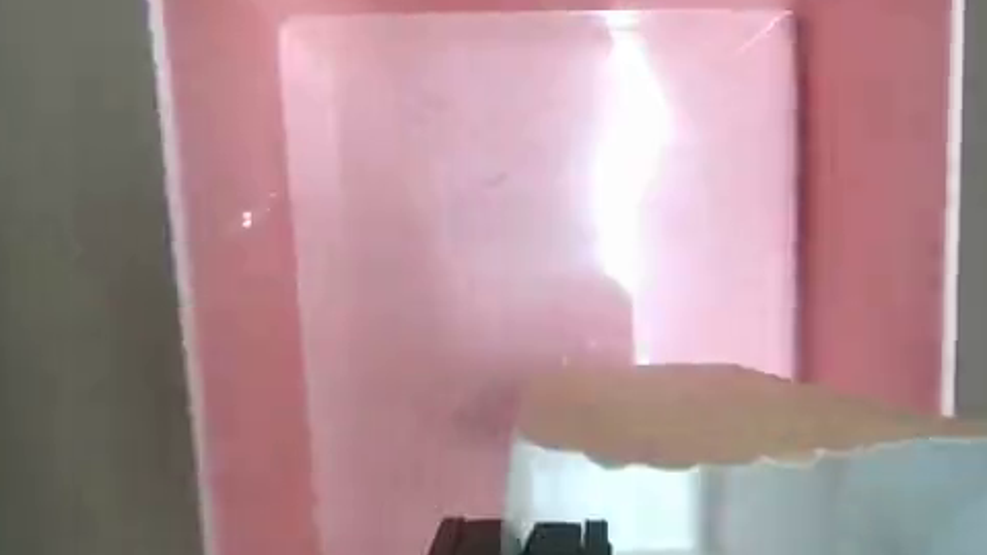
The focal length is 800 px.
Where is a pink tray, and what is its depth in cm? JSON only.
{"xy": [491, 137], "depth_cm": 33.0}
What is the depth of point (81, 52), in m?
0.31
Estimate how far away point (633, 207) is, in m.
0.34
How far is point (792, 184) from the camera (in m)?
0.34
